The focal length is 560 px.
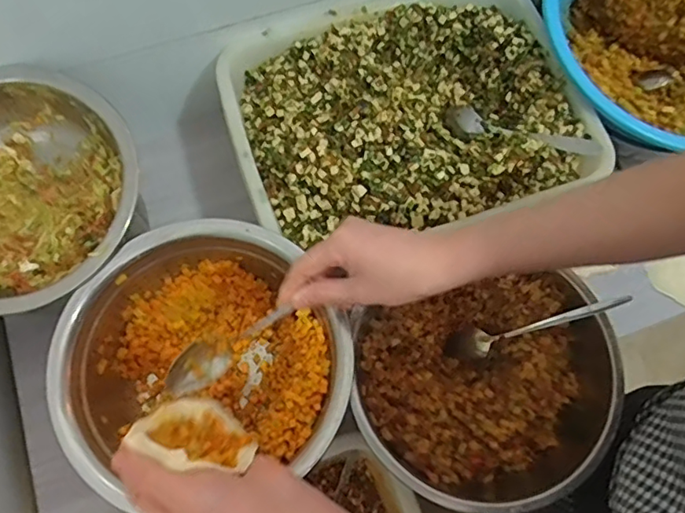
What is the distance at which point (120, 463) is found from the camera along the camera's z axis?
1.372 feet

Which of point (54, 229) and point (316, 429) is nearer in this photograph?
point (316, 429)

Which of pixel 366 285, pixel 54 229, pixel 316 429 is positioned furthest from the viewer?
pixel 54 229

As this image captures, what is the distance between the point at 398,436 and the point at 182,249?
0.932 ft

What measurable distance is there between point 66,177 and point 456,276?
0.437 meters

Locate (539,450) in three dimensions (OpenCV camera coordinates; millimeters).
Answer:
(207, 204, 595)

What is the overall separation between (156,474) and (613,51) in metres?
0.730

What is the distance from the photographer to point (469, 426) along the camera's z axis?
0.584 metres

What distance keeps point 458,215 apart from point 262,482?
32.6 cm

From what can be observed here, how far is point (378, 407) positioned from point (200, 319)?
20.9 centimetres

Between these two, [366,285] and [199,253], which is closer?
[366,285]

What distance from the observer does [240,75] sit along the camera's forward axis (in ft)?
2.222

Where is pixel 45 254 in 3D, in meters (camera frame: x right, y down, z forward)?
(-0.299, -0.003, 0.566)

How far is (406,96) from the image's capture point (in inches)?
25.17

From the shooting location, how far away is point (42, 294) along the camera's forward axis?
51.5cm

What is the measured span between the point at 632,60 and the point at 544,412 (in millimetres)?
496

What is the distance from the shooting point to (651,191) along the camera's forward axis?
40.1cm

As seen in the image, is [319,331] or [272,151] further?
[272,151]

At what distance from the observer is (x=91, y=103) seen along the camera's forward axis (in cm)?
55.9

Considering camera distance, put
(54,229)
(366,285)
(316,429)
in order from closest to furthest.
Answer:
(366,285) < (316,429) < (54,229)

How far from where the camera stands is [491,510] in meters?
0.517

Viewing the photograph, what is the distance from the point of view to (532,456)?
1.946ft

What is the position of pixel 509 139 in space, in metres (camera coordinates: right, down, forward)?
(0.187, -0.131, 0.626)
